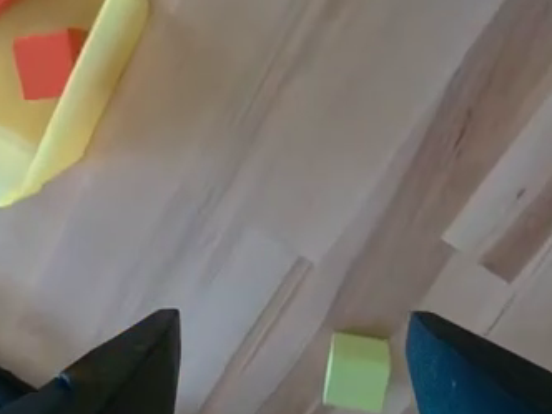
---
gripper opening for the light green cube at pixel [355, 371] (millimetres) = 33
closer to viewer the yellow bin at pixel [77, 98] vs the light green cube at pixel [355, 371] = yellow bin
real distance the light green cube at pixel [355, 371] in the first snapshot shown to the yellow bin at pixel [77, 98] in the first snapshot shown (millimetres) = 191
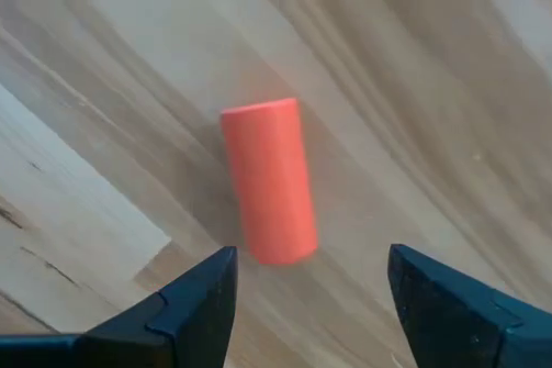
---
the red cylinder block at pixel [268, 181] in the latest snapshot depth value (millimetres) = 136
